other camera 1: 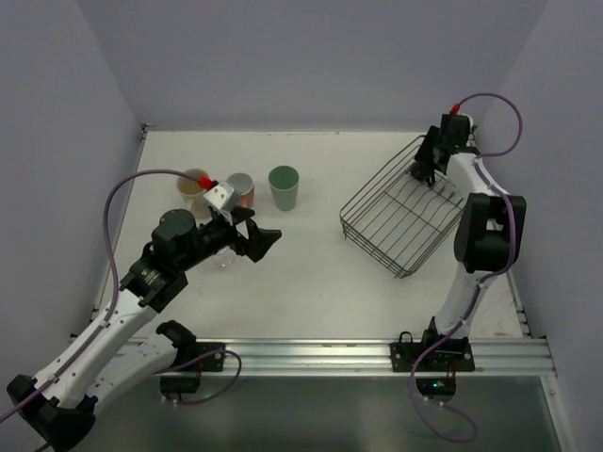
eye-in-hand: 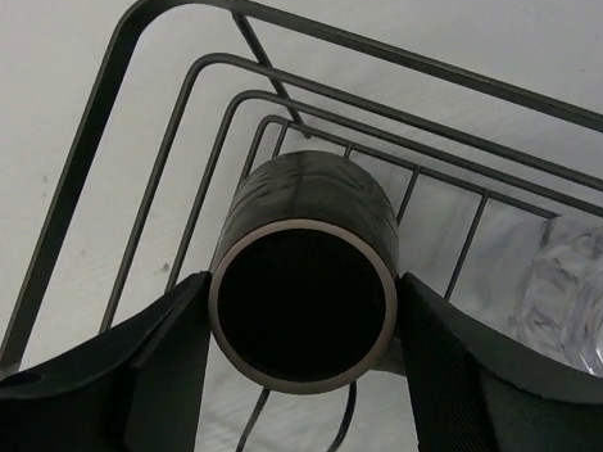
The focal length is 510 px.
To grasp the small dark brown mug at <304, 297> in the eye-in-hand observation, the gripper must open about 4.6 cm.
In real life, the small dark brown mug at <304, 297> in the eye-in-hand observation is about 7.2 cm long.
